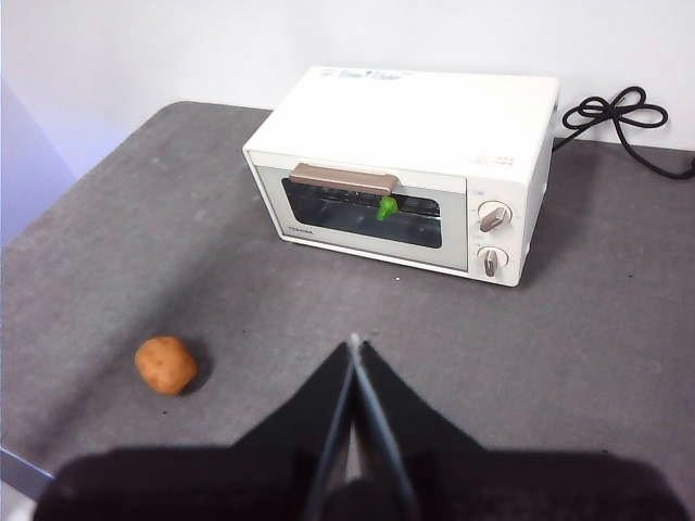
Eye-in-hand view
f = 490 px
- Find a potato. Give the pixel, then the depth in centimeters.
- column 166, row 363, 61.3 cm
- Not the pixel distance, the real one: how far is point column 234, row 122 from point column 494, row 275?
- 70.6 cm
